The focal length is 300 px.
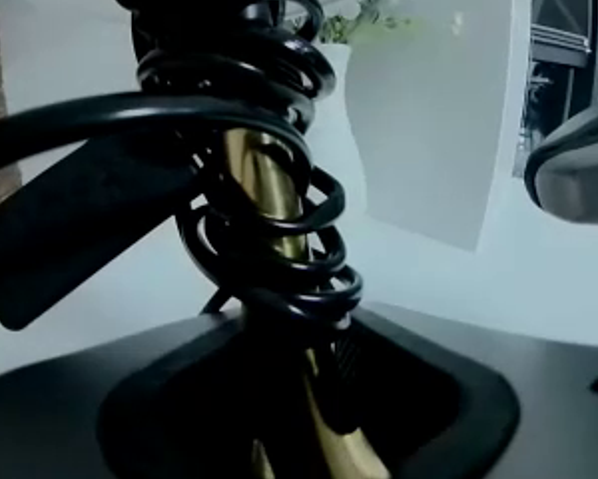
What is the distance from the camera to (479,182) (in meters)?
0.263

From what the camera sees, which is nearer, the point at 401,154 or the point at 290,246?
the point at 290,246

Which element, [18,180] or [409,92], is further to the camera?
[18,180]

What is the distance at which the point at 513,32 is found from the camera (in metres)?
0.182

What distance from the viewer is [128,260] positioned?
0.260 meters

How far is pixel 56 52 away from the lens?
435mm

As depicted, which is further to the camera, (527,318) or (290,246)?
(527,318)

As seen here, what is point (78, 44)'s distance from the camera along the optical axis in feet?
1.440

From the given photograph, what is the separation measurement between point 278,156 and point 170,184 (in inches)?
1.36

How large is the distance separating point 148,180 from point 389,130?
0.274 m

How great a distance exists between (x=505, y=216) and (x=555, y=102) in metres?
1.363

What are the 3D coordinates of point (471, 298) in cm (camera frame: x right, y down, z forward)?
(15.0, 5.8, 25.4)

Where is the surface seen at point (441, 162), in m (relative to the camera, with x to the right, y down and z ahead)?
(0.143, -0.071, 0.278)

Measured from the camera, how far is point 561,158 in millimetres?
83

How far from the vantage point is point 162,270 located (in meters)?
0.260

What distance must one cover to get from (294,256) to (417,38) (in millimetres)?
265

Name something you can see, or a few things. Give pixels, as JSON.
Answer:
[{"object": "black power cord", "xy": [254, 234]}]

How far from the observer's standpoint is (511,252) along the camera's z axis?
306mm
